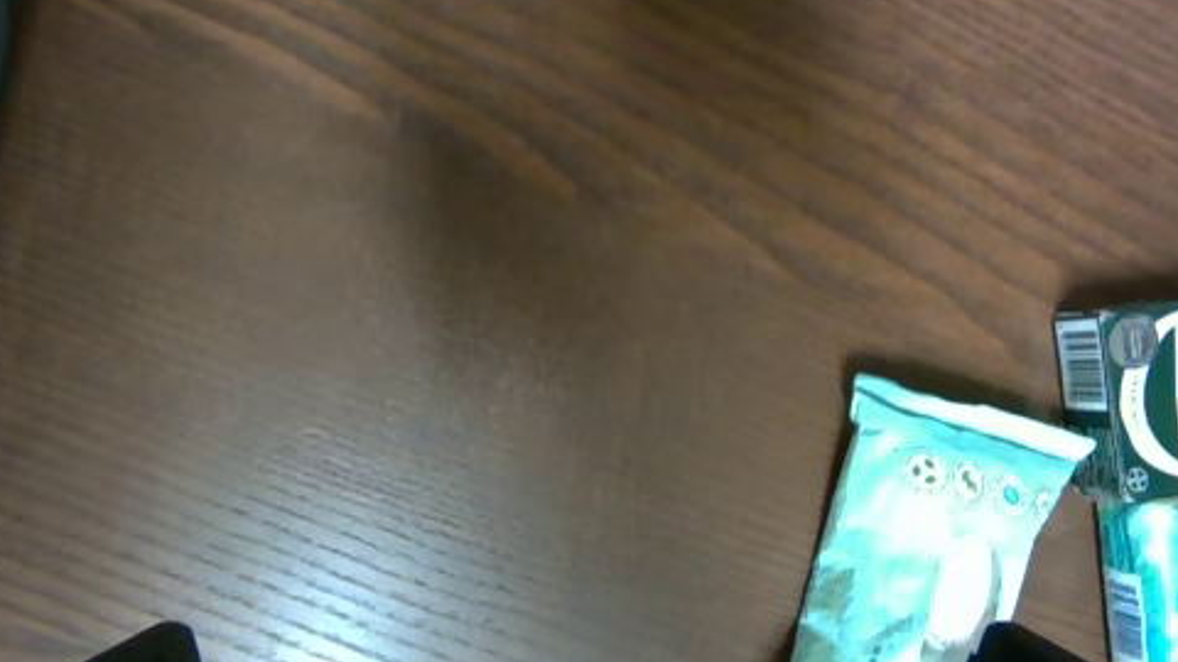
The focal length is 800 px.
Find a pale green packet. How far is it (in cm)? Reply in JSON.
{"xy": [955, 474], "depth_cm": 24.4}
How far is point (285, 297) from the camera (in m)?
0.244
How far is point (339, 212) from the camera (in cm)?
24.5
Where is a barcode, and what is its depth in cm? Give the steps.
Location: (1076, 329)
Edges: (1075, 319), (1086, 409)
Size in pixels = √((1086 - 1075)² + (409 - 319)²) = 91 px
True size ≈ 3.1 cm
Depth = focal length × true size / size in pixels = 800 × 3.1 / 91 = 27.3 cm
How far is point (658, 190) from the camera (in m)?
0.257
